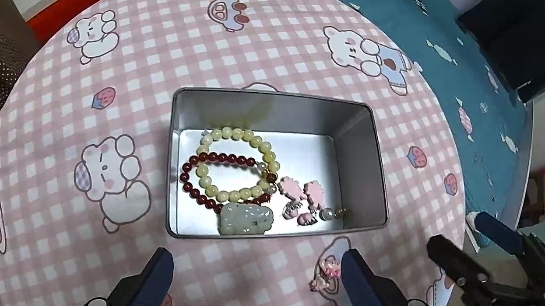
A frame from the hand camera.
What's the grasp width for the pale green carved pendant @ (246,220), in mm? 24 millimeters
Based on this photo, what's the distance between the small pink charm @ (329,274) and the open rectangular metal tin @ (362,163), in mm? 97 millimeters
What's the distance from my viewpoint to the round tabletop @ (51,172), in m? 0.189 meters
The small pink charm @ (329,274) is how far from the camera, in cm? 21.4 centimeters
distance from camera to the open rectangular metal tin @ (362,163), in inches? 7.9 inches
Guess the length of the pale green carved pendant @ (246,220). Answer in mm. 43 millimeters
